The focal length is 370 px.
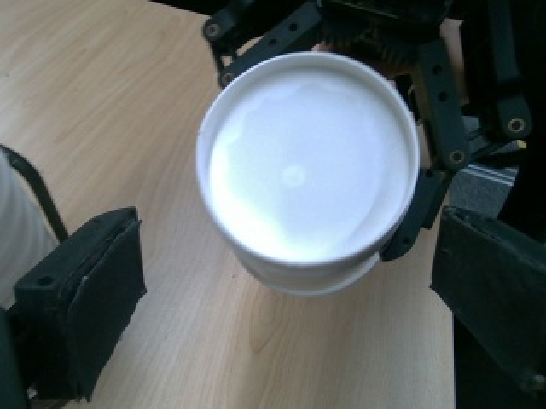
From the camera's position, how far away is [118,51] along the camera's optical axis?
1.365ft

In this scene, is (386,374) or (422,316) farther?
(422,316)

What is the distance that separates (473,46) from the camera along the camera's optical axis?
5.76 inches

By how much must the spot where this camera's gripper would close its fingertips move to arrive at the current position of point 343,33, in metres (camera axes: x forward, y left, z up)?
(0.032, -0.025, 0.074)

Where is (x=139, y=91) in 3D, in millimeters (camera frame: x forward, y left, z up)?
(380, 141, 119)

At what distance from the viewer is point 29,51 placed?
0.393 m

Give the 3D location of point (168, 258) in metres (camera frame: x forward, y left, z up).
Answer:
(0.272, 0.079, -0.040)

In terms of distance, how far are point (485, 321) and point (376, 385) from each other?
0.186 metres

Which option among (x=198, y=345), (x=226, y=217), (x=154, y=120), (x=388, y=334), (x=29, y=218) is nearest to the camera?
(x=226, y=217)

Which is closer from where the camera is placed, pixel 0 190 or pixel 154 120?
pixel 0 190

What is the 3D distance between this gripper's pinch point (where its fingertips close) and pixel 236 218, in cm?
1.7

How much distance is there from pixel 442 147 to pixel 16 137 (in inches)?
13.65

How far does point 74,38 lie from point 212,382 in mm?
412

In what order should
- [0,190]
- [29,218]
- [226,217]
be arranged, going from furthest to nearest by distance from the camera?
[29,218] > [0,190] > [226,217]

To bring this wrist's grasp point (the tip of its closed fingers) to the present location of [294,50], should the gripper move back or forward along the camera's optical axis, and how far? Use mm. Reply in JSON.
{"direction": "forward", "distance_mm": 34}

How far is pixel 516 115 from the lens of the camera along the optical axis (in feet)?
0.451

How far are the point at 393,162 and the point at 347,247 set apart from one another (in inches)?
1.04

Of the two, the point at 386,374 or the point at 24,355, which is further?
the point at 386,374

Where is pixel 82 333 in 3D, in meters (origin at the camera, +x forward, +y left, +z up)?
(0.066, 0.035, -0.024)

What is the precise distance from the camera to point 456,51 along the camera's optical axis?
15.5 cm

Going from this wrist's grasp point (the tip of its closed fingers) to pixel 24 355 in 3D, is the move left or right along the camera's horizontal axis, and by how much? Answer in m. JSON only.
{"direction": "left", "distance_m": 0.046}

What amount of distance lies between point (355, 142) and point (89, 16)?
0.484m

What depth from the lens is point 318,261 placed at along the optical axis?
0.323 feet

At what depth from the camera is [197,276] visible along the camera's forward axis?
0.876ft

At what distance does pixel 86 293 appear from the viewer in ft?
0.220

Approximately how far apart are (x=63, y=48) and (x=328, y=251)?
17.34 inches

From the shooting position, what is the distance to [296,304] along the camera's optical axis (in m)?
0.266
